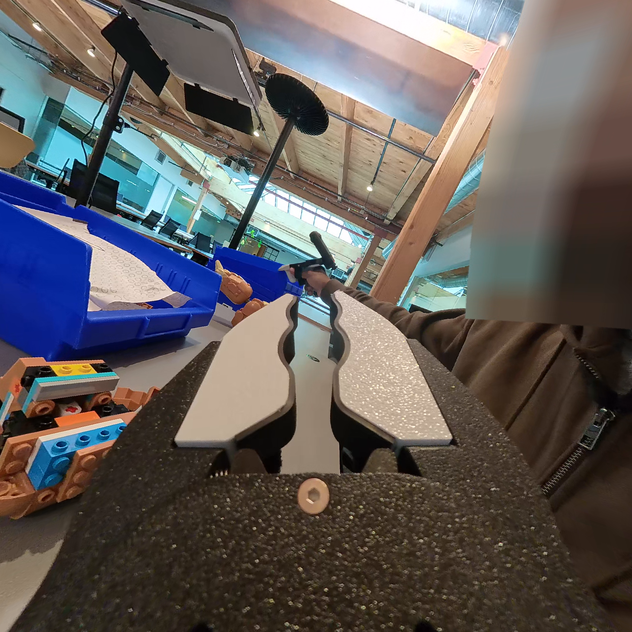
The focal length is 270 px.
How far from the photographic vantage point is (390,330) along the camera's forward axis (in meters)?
0.10

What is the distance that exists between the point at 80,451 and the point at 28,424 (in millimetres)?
26

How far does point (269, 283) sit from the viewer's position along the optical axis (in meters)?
0.87

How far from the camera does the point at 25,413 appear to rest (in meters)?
0.12

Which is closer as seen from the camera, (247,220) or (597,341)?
(597,341)

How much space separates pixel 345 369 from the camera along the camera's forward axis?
0.08 metres

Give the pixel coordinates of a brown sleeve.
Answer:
(461,342)

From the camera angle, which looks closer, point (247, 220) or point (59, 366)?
point (59, 366)

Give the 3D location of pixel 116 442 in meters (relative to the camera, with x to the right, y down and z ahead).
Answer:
(-0.047, 0.030, 0.063)

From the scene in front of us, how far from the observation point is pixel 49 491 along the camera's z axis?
11.0 centimetres

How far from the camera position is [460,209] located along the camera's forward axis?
15.106 ft

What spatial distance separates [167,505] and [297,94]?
6.081 ft

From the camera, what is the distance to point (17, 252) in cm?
19.1

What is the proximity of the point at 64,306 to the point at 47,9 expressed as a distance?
789.2 cm

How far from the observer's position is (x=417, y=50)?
1870 mm

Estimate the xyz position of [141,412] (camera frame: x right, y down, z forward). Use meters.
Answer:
(-0.046, 0.026, 0.070)

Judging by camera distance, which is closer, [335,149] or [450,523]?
[450,523]

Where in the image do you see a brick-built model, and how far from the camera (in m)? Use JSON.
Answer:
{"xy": [61, 420], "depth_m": 0.122}

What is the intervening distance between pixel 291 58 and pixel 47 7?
228.87 inches
